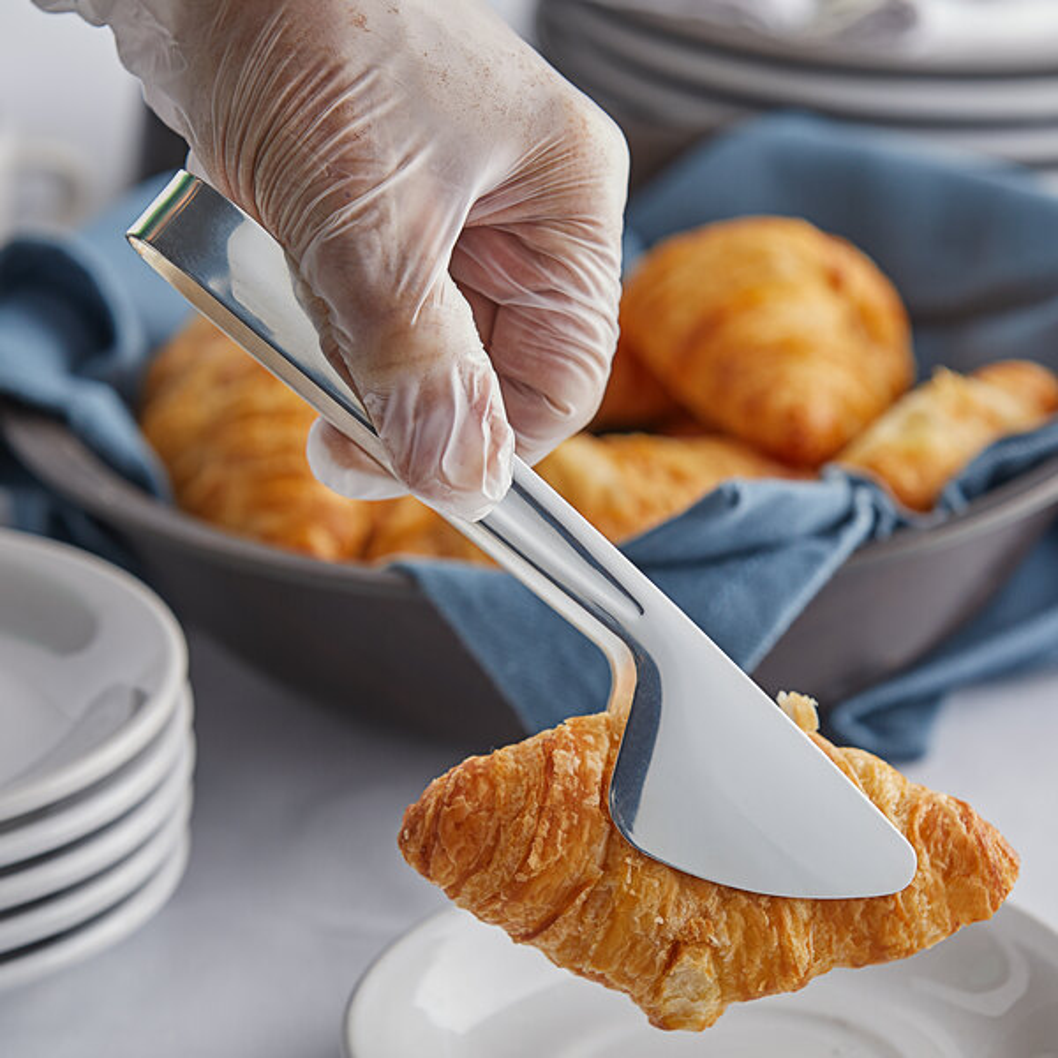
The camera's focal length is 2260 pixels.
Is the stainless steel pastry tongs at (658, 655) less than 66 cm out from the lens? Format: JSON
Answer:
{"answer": true}
